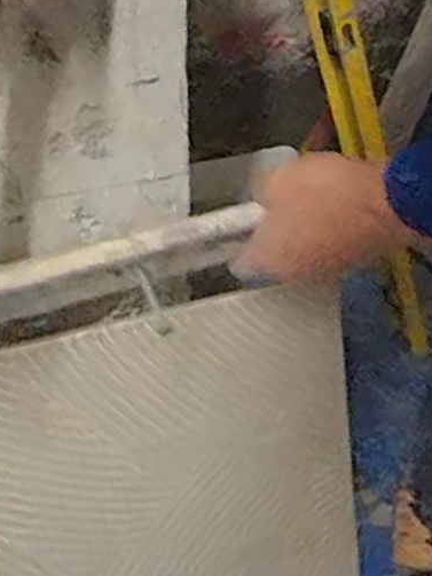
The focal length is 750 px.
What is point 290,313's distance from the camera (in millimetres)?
576

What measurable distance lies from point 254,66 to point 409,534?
616 mm

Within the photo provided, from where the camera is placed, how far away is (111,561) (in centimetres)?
57.4

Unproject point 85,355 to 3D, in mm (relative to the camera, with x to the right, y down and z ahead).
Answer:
(-93, 46, 531)

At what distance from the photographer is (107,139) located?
454 mm

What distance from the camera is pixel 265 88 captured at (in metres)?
1.024

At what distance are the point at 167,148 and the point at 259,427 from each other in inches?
9.45

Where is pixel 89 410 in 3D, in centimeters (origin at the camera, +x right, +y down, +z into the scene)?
(-9.1, 8.6, 54.4)

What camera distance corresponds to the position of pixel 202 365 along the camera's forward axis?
0.569 m

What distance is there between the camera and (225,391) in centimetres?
58.1

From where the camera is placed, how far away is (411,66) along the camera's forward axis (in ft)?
3.241

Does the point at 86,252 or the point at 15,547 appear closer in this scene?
the point at 86,252

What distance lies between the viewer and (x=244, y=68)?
101.1 centimetres

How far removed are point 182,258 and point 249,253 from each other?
4.3cm

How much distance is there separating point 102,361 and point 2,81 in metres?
0.215

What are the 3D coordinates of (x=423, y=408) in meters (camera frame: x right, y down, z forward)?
(0.209, 0.119, 0.791)

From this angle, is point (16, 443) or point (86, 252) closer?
point (86, 252)

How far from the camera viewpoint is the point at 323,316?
586mm

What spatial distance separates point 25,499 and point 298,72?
0.694 m

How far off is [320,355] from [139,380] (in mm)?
144
